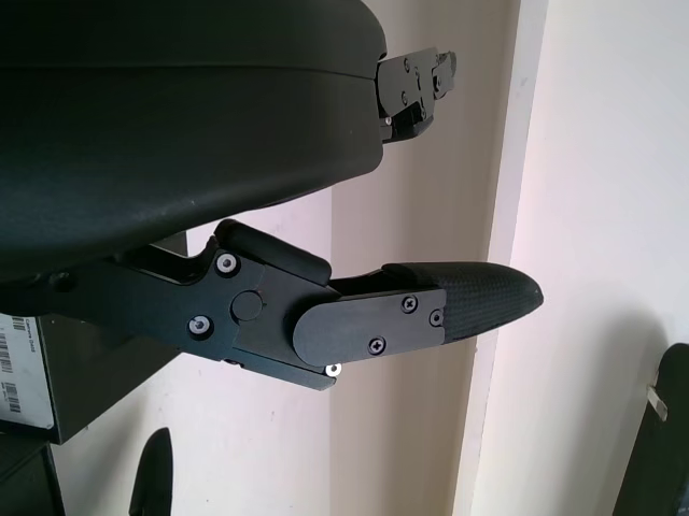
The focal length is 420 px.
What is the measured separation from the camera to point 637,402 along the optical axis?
60.3 centimetres

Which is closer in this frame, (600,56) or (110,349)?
(110,349)

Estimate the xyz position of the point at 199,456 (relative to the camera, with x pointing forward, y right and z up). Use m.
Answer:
(0.294, -0.101, -0.142)

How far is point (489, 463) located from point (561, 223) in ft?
1.324

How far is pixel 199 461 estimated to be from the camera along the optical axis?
0.294m

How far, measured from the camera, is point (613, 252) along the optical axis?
531 mm

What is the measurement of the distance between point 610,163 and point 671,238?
126 millimetres

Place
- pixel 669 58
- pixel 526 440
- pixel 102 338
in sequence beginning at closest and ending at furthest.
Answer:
pixel 102 338 < pixel 669 58 < pixel 526 440

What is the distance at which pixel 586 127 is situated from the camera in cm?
48.4

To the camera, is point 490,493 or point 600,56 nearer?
point 600,56

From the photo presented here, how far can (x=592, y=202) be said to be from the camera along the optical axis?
0.513 metres

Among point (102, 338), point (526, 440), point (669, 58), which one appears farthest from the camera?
point (526, 440)

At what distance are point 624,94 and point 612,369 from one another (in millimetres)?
367

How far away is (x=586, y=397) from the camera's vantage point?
0.608 meters

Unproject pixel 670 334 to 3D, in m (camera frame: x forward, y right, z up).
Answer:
(0.561, 0.438, -0.108)

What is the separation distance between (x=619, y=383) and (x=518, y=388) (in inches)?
5.45

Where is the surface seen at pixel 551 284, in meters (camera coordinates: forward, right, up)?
(0.554, 0.274, -0.040)

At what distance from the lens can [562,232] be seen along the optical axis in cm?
52.9

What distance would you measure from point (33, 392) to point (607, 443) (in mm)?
742

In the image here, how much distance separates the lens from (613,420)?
2.026ft

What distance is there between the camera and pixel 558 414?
624 millimetres

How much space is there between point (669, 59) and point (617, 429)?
1.654ft
